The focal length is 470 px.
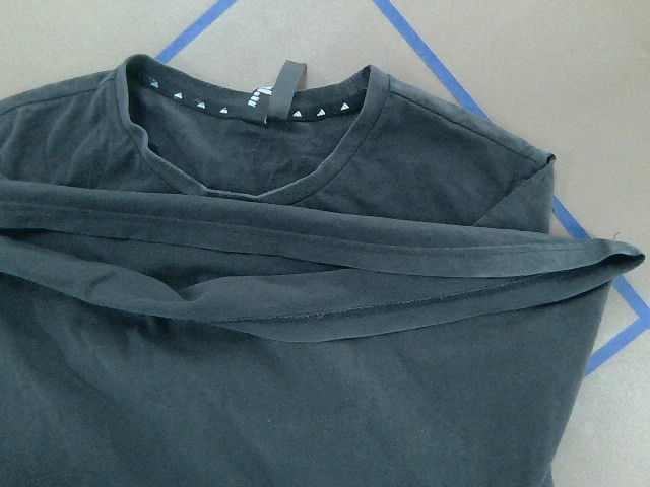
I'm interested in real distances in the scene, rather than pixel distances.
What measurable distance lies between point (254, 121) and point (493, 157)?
178 mm

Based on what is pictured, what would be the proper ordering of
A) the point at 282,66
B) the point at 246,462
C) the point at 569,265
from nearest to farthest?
1. the point at 569,265
2. the point at 246,462
3. the point at 282,66

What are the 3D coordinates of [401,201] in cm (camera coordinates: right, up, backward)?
(5.6, 3.0, -34.8)

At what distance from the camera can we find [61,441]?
0.345m

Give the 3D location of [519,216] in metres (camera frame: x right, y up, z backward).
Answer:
(0.138, 0.018, -0.335)

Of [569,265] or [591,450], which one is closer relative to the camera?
[569,265]

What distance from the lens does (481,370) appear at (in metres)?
0.332

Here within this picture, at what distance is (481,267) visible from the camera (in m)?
0.324

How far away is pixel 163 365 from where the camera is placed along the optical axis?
344 millimetres

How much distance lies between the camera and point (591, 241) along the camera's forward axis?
318 millimetres

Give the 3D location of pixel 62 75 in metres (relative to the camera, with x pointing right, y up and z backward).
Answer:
(-0.214, 0.135, -0.379)

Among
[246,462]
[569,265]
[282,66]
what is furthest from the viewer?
[282,66]

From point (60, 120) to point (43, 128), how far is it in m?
0.016

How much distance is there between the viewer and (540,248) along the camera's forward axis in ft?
1.050

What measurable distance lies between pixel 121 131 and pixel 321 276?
194mm

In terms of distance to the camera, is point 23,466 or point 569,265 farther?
point 23,466

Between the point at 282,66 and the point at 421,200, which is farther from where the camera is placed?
the point at 282,66

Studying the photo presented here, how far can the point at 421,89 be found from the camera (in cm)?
36.4

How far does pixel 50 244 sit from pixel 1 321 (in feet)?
0.240

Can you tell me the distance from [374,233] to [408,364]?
0.320 ft

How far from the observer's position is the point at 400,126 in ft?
1.125

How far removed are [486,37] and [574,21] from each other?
0.215ft

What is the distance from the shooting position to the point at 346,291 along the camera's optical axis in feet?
1.102
